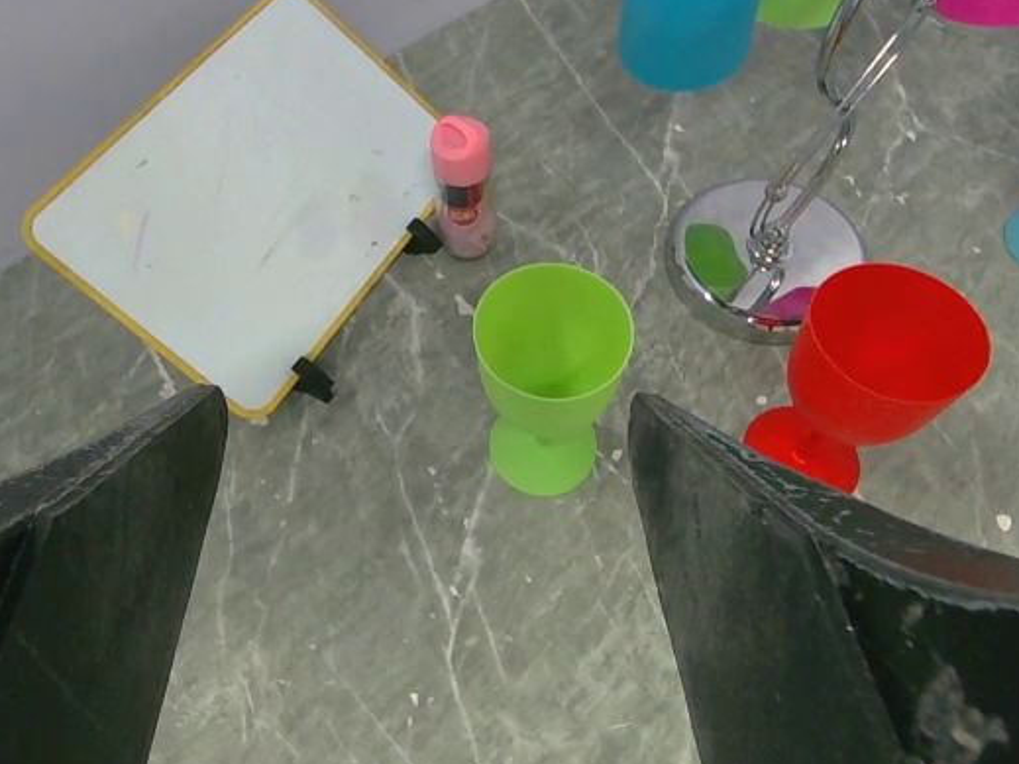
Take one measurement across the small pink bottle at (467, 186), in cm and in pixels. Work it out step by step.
Physical size ≈ 3.4 cm
Endpoints: (441, 188), (488, 185)
Apparent size = √((488 − 441)² + (188 − 185)²) = 47 px
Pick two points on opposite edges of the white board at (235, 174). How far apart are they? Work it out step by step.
Physical size ≈ 20.8 cm
Endpoints: (149, 104), (370, 284)
Apparent size = √((370 − 149)² + (284 − 104)²) = 285 px
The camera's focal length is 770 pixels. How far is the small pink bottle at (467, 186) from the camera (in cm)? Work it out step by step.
Distance from the camera = focal length × physical size ÷ apparent size = 770 × 3.4 ÷ 47 = 55.7 cm
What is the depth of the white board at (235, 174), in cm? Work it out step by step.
Distance from the camera = focal length × physical size ÷ apparent size = 770 × 20.8 ÷ 285 = 56.2 cm
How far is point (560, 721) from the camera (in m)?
0.451
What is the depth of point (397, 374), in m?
0.582
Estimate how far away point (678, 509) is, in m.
0.120
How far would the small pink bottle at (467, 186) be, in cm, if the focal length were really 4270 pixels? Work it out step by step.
Distance from the camera = focal length × physical size ÷ apparent size = 4270 × 3.4 ÷ 47 = 308.9 cm
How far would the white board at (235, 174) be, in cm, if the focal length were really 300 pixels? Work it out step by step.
Distance from the camera = focal length × physical size ÷ apparent size = 300 × 20.8 ÷ 285 = 21.9 cm
